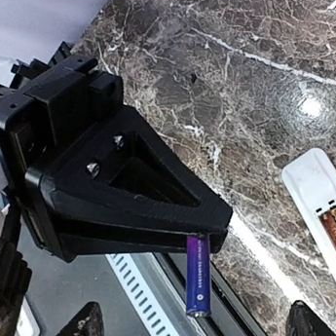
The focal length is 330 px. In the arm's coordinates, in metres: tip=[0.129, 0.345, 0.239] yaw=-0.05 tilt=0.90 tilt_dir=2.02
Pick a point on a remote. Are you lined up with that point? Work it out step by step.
Remote: at (334, 217)
Where the gripper would land, going straight down: (326, 269)
Offset right in the picture ≈ 0.013 m
Offset up in the picture ≈ 0.047 m
Picture right, in the arm's axes = (cos(yaw), sin(yaw)) = (cos(-0.05), sin(-0.05)) = (0.999, -0.050)
Picture up, in the arm's axes = (-sin(yaw), cos(yaw)) = (0.050, 0.999)
Move = offset right × picture right + offset up × picture up = 0.013 × (0.999, -0.050) + 0.047 × (0.050, 0.999) = (0.015, 0.046) m
New position = tip + move = (0.129, 0.345) + (0.015, 0.046) = (0.144, 0.391) m
Length of the move = √(0.015² + 0.046²) = 0.048 m
Lined up (within 0.02 m)? 0.048 ≥ 0.02, so no
